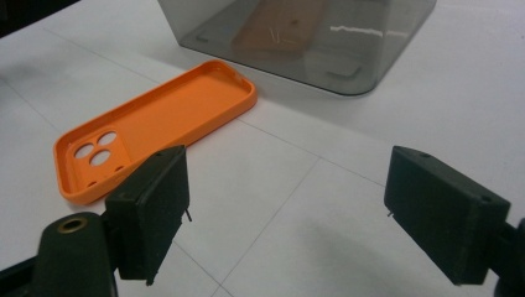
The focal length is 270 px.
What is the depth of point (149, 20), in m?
0.368
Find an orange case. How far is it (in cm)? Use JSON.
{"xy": [170, 116], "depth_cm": 22.0}
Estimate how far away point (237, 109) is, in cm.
20.2
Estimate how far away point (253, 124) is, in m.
0.200
